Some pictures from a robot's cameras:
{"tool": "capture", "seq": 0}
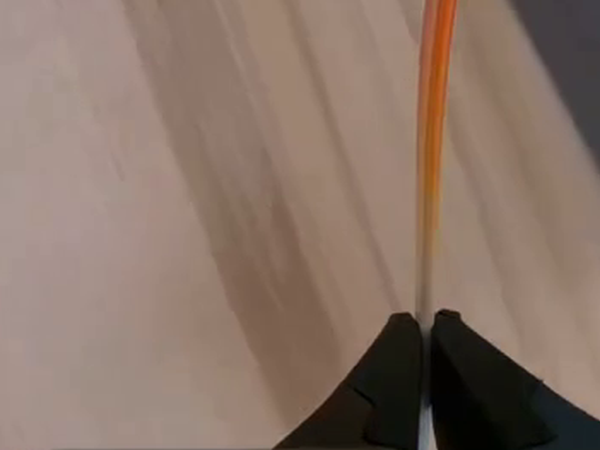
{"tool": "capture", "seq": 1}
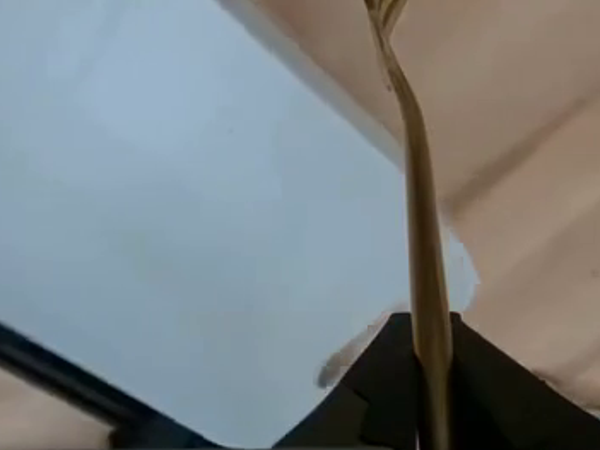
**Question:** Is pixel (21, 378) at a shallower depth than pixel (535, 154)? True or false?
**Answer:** false

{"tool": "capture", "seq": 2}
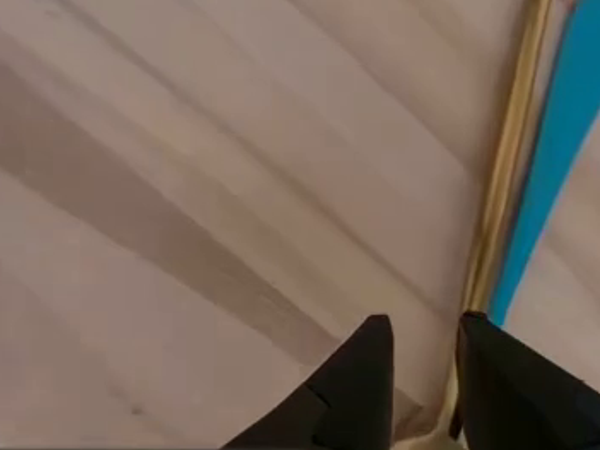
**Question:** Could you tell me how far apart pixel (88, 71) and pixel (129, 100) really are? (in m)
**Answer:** 0.013 m

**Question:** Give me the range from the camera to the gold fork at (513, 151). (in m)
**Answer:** 0.157 m

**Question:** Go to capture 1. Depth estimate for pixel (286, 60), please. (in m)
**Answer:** 0.187 m

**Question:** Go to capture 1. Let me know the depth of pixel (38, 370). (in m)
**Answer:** 0.324 m

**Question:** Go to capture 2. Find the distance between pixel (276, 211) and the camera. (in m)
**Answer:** 0.166 m

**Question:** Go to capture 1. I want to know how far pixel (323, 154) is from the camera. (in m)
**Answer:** 0.201 m

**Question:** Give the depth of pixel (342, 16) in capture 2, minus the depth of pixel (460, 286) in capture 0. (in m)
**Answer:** -0.035 m

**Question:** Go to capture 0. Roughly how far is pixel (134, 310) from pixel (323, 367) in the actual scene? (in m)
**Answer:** 0.064 m

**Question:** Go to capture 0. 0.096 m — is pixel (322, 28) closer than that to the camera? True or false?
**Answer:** false

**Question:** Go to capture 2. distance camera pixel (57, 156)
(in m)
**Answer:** 0.167 m

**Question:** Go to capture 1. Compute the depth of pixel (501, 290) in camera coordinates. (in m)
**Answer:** 0.289 m

